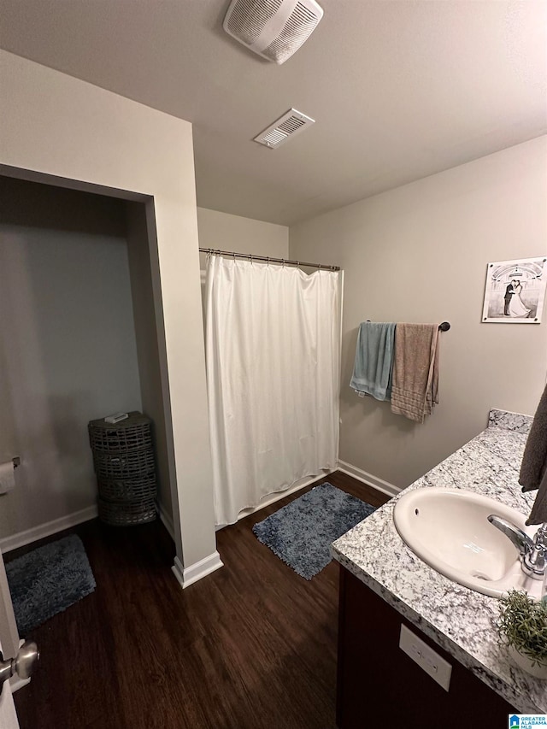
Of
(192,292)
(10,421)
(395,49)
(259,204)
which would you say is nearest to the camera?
(395,49)

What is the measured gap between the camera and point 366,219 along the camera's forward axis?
7.41ft

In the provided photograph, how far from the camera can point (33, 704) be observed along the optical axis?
111 centimetres

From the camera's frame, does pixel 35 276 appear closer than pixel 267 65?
No

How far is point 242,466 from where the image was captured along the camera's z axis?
6.85 ft

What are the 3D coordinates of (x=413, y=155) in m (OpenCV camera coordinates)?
(0.81, -1.22, 1.63)

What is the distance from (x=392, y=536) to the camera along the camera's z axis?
0.86 m

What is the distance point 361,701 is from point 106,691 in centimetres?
104

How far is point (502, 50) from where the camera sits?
1.00 m

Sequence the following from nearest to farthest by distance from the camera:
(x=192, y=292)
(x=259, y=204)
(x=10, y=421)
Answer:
(x=192, y=292), (x=10, y=421), (x=259, y=204)

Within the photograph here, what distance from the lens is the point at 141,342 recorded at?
7.04ft

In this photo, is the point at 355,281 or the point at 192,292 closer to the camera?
the point at 192,292

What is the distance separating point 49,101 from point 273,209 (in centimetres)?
167

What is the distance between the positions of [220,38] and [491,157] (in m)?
1.59

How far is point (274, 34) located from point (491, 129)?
1210 millimetres

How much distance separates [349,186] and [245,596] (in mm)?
2703

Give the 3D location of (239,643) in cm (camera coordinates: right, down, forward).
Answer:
(-16, 131, 132)

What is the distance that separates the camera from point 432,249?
1911mm

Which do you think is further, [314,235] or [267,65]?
[314,235]

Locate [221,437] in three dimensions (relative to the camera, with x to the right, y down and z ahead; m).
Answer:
(-0.36, 0.50, 1.94)

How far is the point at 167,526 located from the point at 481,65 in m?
2.97

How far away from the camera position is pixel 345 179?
6.31 ft

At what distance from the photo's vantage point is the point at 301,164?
1.72 m
